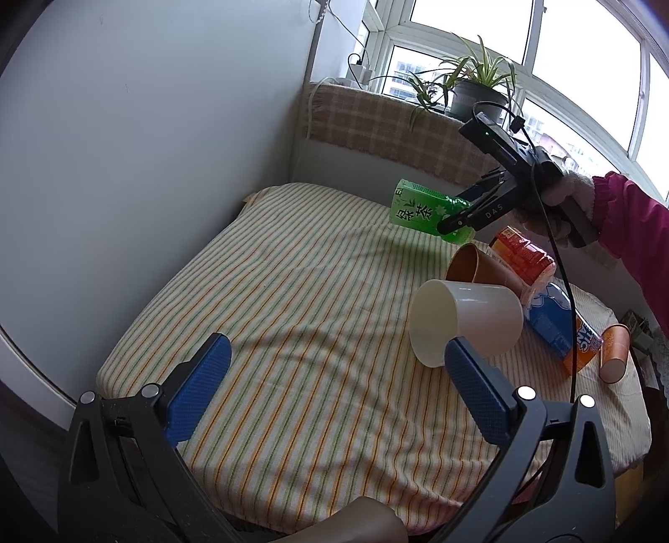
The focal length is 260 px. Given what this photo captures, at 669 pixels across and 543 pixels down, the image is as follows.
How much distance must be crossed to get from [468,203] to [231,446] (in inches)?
14.41

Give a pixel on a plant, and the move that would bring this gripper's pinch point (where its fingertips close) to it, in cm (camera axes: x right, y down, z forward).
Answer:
(473, 88), offset (31.7, -44.2, 29.8)

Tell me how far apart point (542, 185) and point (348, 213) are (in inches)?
11.00

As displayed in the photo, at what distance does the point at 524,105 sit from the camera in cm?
82.3

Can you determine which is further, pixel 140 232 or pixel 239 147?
pixel 239 147

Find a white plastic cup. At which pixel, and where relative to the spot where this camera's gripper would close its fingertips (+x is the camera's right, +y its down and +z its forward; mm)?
(468, 322), offset (97, 7, 36)

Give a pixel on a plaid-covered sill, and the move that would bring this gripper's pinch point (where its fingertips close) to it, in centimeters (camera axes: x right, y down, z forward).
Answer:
[376, 130], offset (8.3, -30.8, 33.9)

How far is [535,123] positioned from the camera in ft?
2.788

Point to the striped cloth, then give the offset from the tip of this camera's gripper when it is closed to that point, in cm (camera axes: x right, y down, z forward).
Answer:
[293,293], offset (-4.1, -0.8, 11.2)

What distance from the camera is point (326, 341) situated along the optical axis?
203mm

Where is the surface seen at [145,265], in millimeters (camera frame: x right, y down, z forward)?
(-232, 2, 251)

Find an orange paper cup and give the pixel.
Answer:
(477, 263)

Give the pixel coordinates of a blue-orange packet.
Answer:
[560, 326]

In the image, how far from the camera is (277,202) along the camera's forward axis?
0.382m

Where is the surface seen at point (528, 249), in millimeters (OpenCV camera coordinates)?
(264, -21, 281)

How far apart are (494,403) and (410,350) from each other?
0.160 metres

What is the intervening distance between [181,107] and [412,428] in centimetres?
38.2

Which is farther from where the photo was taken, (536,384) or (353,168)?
(353,168)

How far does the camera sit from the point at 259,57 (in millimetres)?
286

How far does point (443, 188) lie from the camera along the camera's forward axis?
49.4 centimetres

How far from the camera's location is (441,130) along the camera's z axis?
43.1cm

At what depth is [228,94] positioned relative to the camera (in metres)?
0.274

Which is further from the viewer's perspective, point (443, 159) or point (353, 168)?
point (353, 168)
